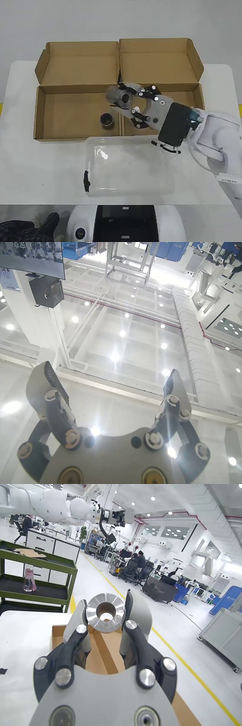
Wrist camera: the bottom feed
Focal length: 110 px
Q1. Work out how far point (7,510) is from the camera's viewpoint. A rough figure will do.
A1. Roughly 12 in

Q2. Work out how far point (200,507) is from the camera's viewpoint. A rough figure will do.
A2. Roughly 115 in

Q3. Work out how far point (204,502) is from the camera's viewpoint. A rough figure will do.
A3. Roughly 106 in

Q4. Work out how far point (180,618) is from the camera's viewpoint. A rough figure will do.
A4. Roughly 113 in

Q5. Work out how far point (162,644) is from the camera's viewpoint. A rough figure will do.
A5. Roughly 67 in

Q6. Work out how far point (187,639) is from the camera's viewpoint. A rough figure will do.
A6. Roughly 83 in

